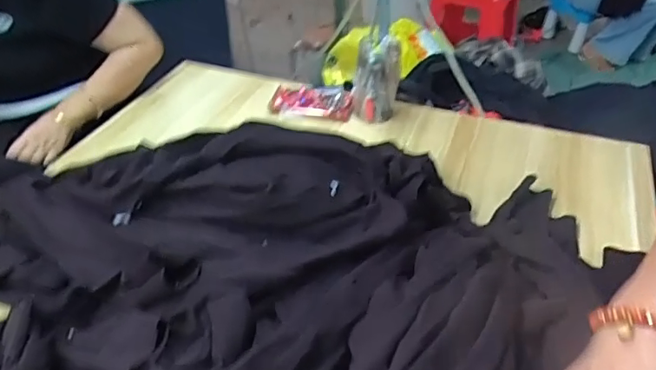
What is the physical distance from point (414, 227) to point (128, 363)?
37.1 cm

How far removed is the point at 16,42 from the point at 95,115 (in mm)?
183

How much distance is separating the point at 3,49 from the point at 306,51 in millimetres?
677

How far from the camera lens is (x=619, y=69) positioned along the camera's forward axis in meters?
2.160

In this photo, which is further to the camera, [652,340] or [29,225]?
[29,225]

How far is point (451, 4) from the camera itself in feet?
6.732

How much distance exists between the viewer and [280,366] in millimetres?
507

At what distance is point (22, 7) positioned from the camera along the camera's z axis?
3.011ft

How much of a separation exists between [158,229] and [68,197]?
0.152 metres

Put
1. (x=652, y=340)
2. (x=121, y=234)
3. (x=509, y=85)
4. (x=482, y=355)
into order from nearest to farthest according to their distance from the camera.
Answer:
(x=652, y=340)
(x=482, y=355)
(x=121, y=234)
(x=509, y=85)

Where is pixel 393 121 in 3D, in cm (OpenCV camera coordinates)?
(12.6, -12.2, 101.0)

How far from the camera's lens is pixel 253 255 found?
0.610m

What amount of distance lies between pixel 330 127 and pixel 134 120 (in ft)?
1.298

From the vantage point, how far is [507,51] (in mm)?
1275

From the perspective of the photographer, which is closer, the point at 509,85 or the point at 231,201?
the point at 231,201

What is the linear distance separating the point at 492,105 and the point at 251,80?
54.9cm

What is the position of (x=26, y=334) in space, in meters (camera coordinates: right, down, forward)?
(-0.326, 0.162, 0.570)

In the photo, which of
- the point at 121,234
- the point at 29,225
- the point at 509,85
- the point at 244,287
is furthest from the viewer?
the point at 509,85

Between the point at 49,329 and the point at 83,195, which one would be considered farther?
the point at 83,195

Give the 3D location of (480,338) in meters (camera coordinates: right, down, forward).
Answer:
(0.124, 0.125, 0.428)

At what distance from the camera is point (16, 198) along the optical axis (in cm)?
77.5

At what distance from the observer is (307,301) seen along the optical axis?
0.569 metres

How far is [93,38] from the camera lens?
103.9 centimetres
